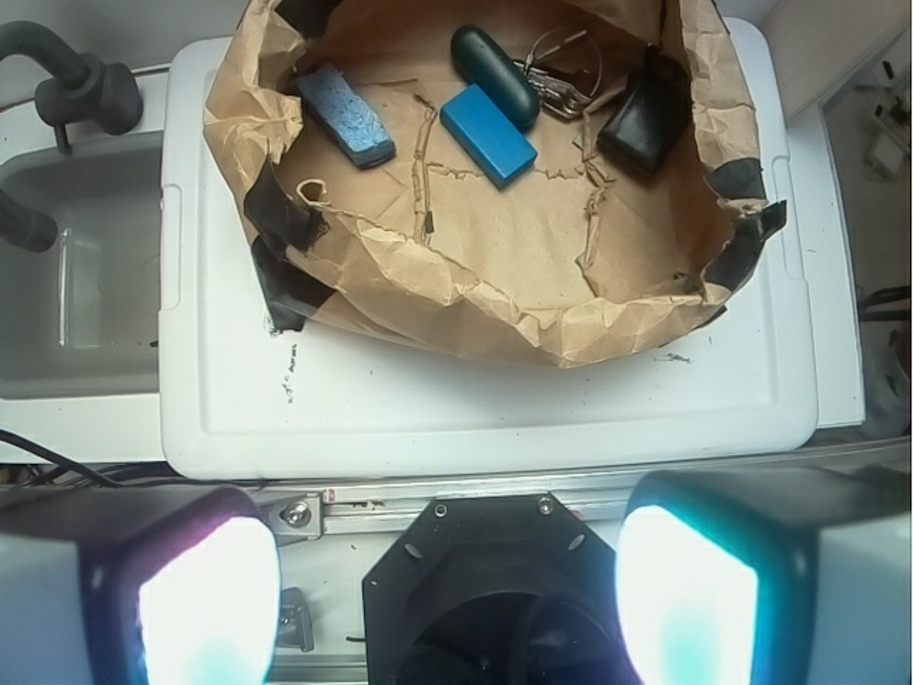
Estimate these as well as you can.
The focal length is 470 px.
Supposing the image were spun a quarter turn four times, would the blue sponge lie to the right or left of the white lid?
left
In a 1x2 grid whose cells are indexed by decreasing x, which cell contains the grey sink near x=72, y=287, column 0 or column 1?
column 1
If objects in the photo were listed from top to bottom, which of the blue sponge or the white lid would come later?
the white lid
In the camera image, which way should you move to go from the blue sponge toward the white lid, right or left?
right
